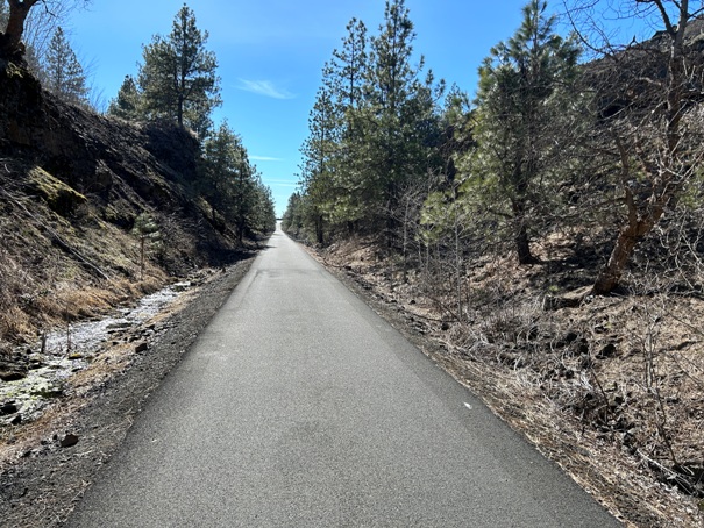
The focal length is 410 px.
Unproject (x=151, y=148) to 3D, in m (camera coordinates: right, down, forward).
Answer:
(-15.60, -9.02, 31.75)

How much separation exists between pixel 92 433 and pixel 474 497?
3.41m

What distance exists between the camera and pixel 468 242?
1184 centimetres

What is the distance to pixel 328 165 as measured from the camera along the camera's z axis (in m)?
25.6

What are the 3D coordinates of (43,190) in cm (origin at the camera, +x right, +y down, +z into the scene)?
(-924, -221, 1221)

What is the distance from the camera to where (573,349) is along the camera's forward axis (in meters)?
6.61

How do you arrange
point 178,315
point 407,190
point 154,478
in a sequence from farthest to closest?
point 407,190
point 178,315
point 154,478

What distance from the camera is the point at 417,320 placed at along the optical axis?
9719 millimetres

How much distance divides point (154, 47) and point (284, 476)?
37603 millimetres

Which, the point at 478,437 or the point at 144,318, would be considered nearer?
the point at 478,437

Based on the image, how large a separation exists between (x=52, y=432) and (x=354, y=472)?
118 inches

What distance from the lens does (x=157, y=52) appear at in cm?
3195

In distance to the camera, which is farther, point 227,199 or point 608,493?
point 227,199

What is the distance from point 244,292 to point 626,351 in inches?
371

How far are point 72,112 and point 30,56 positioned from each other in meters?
5.17

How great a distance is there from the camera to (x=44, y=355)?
6383 mm

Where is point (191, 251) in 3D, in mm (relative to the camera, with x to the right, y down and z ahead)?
(-8130, -619, 20625)

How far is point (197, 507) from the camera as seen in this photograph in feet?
8.99

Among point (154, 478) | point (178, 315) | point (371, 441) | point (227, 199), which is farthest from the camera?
point (227, 199)

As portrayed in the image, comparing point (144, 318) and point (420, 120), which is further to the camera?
point (420, 120)

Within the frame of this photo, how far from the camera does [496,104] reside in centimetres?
1073

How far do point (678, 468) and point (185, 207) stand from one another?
28402 millimetres

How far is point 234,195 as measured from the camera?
37.1 metres
